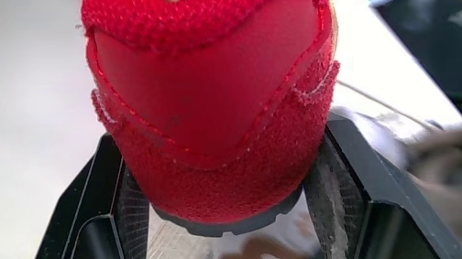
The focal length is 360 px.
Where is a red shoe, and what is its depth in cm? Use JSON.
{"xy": [215, 79], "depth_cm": 5.5}
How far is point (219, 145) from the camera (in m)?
0.060
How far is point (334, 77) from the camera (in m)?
0.067
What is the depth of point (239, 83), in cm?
5.6
